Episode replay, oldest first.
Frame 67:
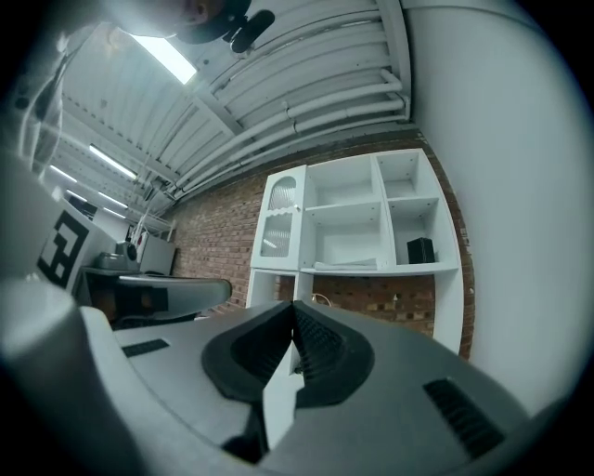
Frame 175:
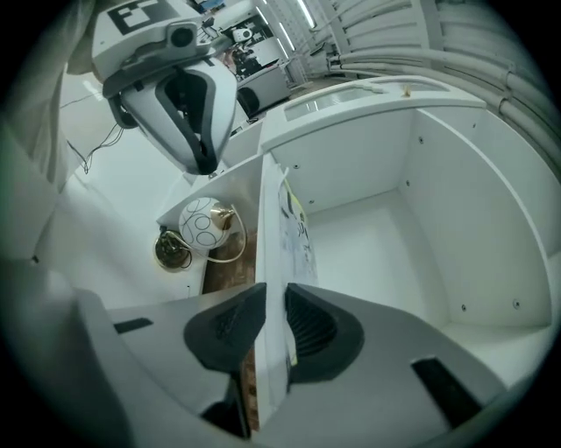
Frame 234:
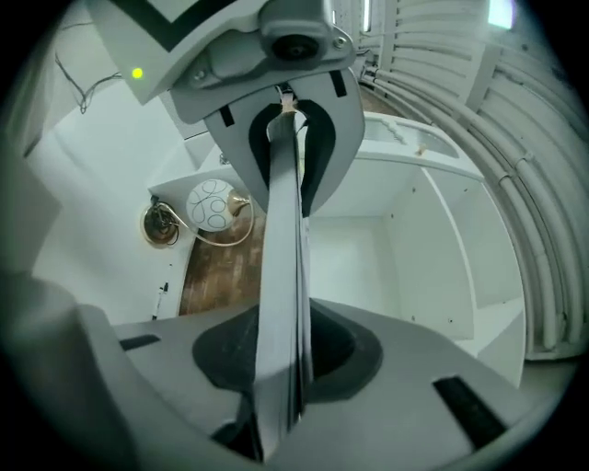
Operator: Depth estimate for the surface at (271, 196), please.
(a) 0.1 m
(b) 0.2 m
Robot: (a)
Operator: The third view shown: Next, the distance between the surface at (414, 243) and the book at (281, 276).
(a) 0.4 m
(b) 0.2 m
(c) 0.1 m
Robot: (a)
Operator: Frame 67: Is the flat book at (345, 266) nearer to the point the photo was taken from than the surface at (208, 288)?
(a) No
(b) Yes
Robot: (a)
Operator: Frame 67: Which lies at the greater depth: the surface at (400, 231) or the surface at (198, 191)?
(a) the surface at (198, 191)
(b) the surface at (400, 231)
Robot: (a)
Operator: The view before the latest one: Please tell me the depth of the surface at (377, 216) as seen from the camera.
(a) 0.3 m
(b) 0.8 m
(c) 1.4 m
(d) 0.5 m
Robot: (a)
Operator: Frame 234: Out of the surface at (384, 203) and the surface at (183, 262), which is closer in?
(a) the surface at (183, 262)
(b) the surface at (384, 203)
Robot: (b)
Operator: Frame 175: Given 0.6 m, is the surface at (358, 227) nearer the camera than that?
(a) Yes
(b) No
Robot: (a)
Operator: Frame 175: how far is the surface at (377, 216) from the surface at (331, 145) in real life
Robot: 0.2 m
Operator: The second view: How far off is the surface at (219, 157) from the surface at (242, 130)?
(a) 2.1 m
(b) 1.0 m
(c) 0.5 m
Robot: (c)
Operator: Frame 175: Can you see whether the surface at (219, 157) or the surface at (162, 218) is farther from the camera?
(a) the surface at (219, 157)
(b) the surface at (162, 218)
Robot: (b)
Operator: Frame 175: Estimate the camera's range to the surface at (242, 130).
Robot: 0.4 m
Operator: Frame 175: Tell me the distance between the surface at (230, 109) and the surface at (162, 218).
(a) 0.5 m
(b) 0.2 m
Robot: (a)
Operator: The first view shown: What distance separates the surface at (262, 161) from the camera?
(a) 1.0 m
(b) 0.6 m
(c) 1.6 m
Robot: (c)
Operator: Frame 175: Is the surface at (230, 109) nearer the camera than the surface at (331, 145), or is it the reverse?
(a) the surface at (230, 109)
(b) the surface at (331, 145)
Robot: (a)
